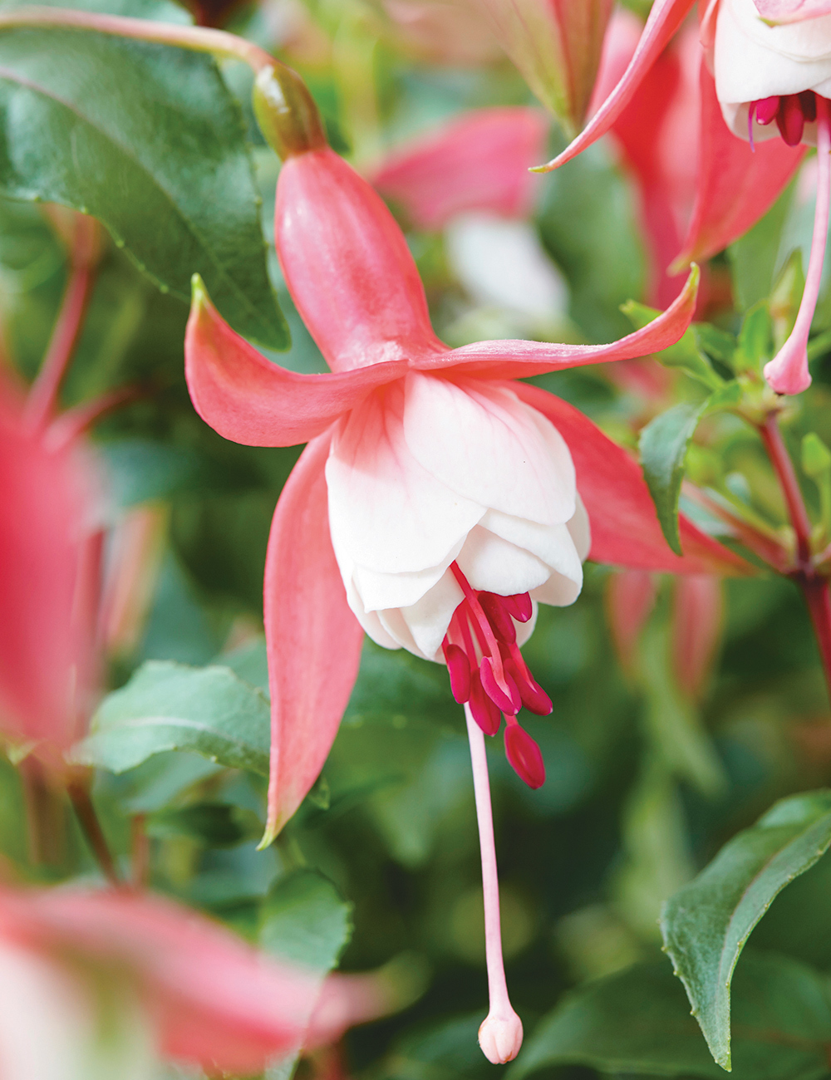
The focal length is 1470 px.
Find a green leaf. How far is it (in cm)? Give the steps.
Position in the image: (180, 719)
Opposite edges: (92, 723), (267, 714)
Apparent size = sqrt((267 - 92)**2 + (723 - 714)**2) = 175 px
True size ~ 1.7 cm
Distance = focal length * true size / apparent size = 1470 * 1.7 / 175 = 14.3 cm
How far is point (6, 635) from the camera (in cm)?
8.3
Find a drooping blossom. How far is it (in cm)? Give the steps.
Position in the image: (418, 490)
Opposite edges: (315, 128), (515, 1048)
Apparent size = sqrt((515 - 315)**2 + (1048 - 128)**2) = 941 px
True size ~ 8.3 cm
Distance = focal length * true size / apparent size = 1470 * 8.3 / 941 = 13.0 cm
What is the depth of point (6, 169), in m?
0.142
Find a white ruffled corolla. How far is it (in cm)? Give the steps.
Position in the image: (449, 507)
Opposite edges: (348, 593), (549, 422)
Apparent size = sqrt((549 - 348)**2 + (593 - 422)**2) = 264 px
True size ~ 2.3 cm
Distance = focal length * true size / apparent size = 1470 * 2.3 / 264 = 12.8 cm
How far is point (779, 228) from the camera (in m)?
0.169
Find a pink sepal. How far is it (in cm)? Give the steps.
Position in the image: (305, 635)
Opposite edges: (266, 842), (317, 438)
Apparent size = sqrt((317 - 266)**2 + (842 - 438)**2) = 407 px
True size ~ 3.7 cm
Distance = focal length * true size / apparent size = 1470 * 3.7 / 407 = 13.4 cm
